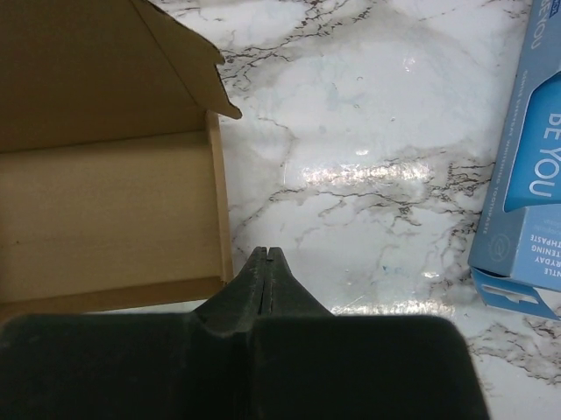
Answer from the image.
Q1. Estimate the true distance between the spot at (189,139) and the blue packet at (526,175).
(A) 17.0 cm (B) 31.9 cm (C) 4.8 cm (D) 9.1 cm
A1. A

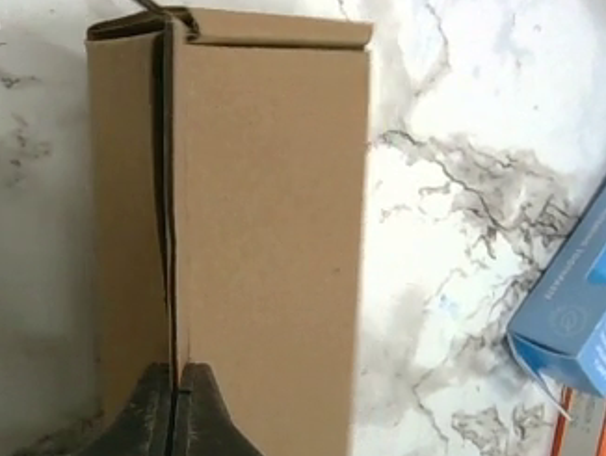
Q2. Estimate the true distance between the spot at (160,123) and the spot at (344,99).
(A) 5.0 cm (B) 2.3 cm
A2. A

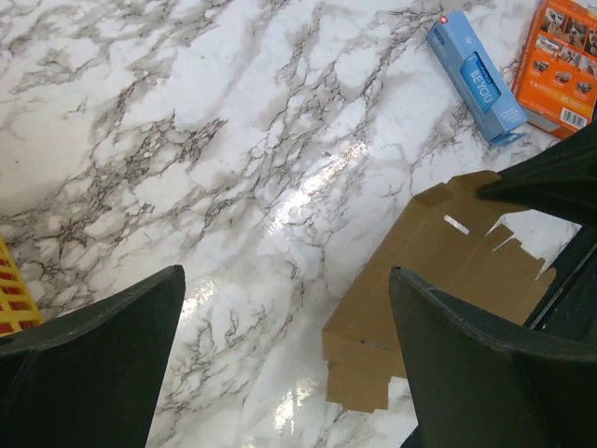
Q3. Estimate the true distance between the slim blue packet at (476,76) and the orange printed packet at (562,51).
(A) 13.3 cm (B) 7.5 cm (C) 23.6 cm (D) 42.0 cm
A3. A

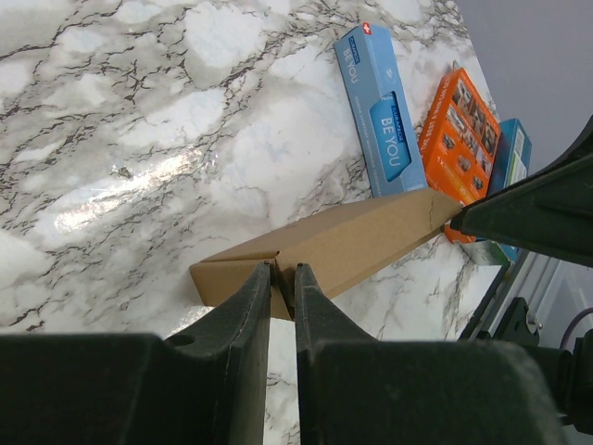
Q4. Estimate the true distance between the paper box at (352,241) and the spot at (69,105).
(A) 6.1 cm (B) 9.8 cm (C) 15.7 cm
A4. C

